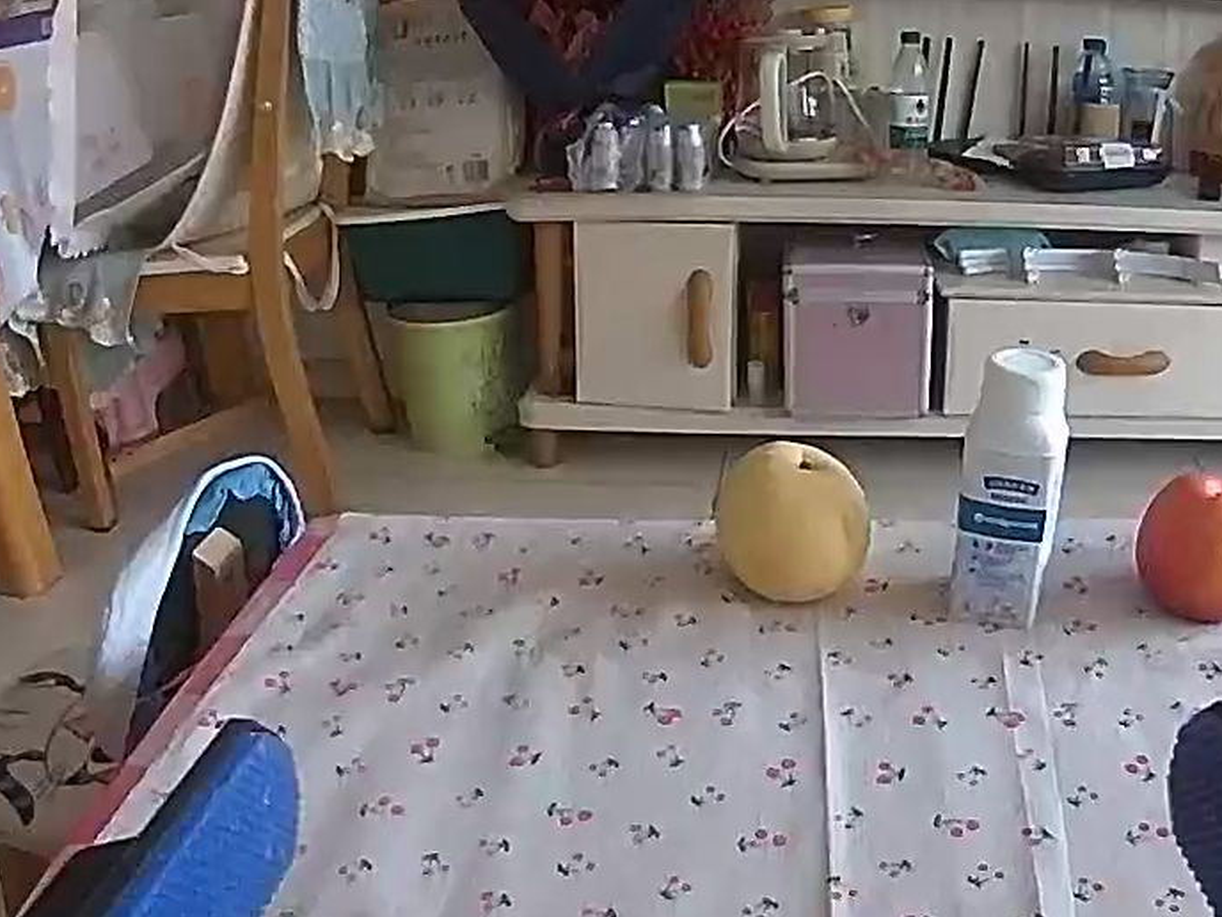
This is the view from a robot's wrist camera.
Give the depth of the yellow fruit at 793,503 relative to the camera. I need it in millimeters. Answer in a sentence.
The yellow fruit at 793,503 lies at roughly 543 mm from the camera.
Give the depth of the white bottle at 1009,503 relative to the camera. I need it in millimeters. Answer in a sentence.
The white bottle at 1009,503 lies at roughly 514 mm from the camera.
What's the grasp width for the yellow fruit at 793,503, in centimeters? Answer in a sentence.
Measured across, the yellow fruit at 793,503 comes to 7.9 cm.
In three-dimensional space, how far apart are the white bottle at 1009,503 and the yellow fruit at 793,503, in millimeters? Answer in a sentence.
distance from the white bottle at 1009,503 to the yellow fruit at 793,503 is roughly 107 mm
